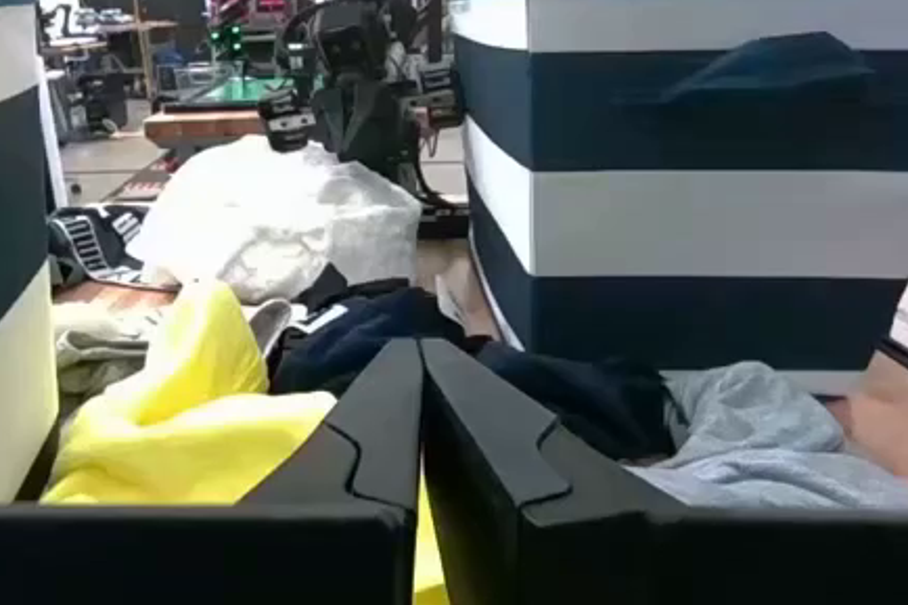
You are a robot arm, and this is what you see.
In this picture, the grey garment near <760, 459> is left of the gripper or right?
Right
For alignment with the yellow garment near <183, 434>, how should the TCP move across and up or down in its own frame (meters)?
Left: 0.079 m / down: 0.097 m
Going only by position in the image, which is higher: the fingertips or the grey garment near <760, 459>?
The fingertips
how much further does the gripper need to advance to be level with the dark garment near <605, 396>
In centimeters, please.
24.0 cm
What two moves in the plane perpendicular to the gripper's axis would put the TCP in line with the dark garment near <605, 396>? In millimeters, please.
Right: 128 mm / down: 153 mm
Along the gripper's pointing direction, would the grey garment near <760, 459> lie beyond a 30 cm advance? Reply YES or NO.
NO
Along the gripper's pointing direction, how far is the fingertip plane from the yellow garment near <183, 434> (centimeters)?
12.2 cm
